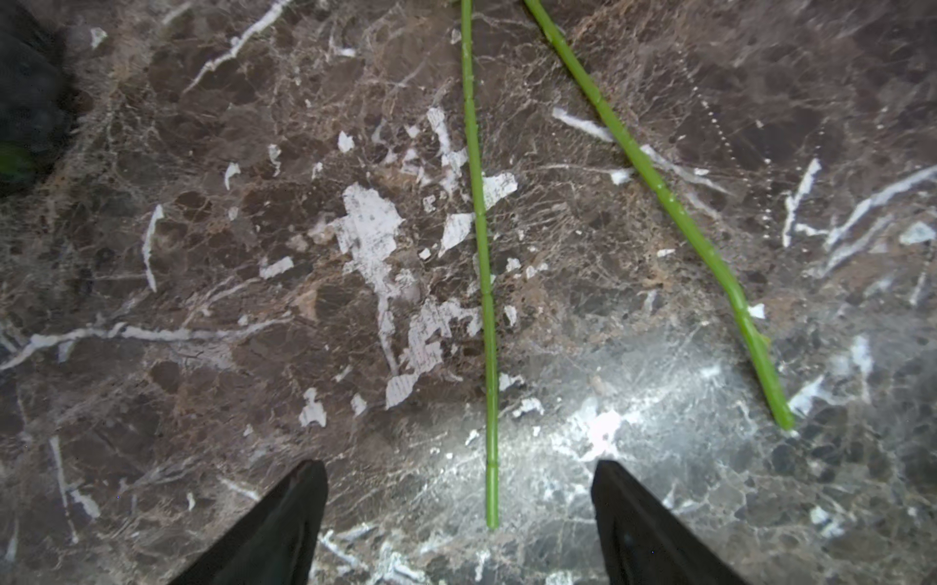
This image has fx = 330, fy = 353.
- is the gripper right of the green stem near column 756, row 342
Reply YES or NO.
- NO
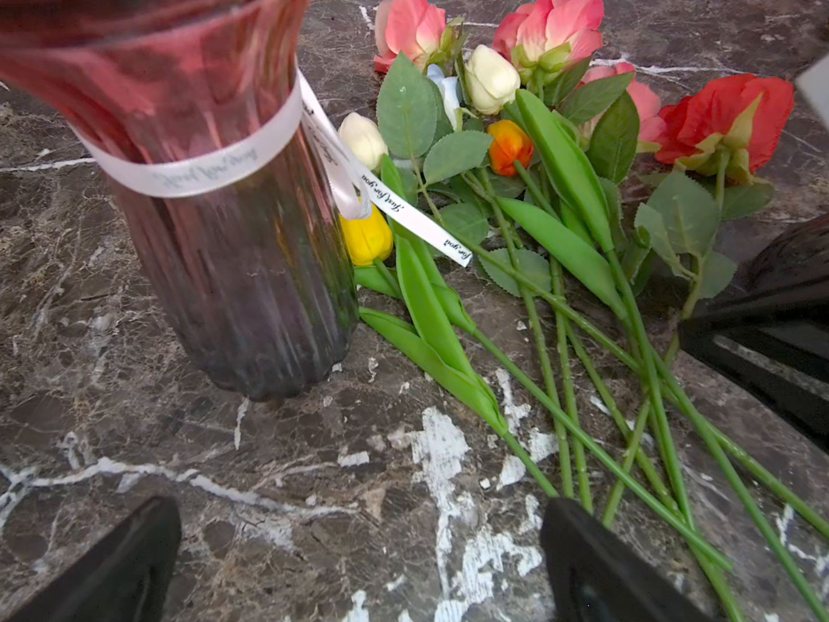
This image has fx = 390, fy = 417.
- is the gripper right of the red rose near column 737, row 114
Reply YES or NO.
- NO
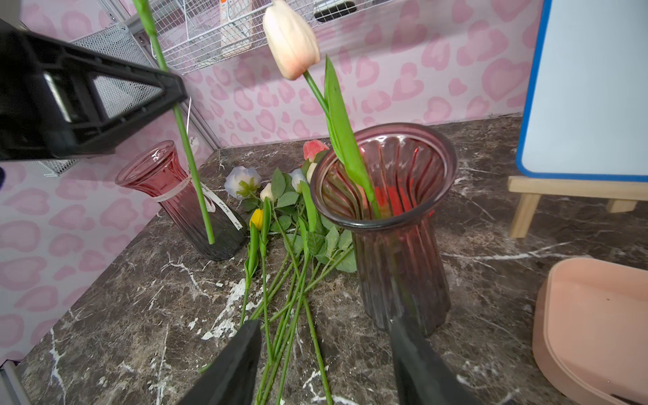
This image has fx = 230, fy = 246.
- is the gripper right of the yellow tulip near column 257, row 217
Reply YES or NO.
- YES
